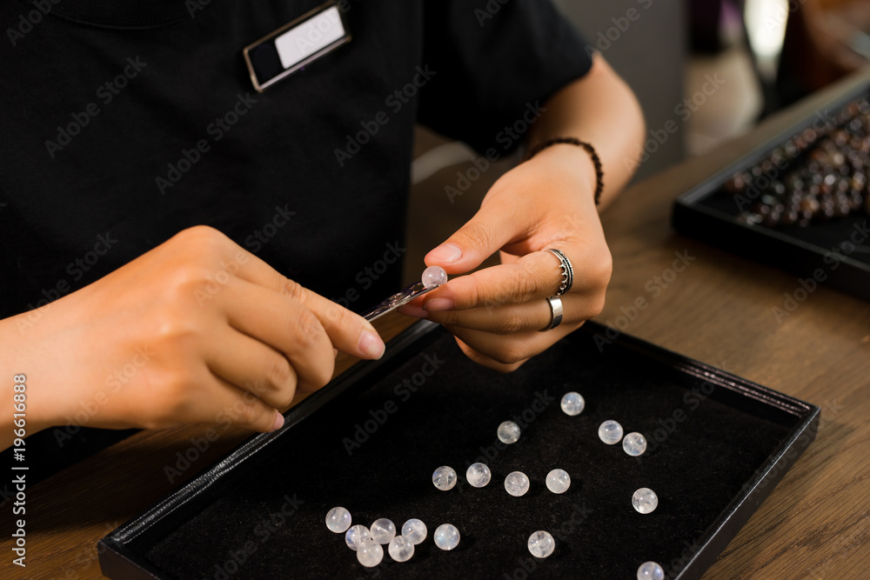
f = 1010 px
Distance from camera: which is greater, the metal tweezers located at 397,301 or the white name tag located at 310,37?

The white name tag

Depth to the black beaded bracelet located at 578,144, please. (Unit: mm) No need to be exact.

~761 millimeters

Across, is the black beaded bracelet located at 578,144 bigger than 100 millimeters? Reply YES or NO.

NO

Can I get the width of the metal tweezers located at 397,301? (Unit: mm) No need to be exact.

~8 millimeters

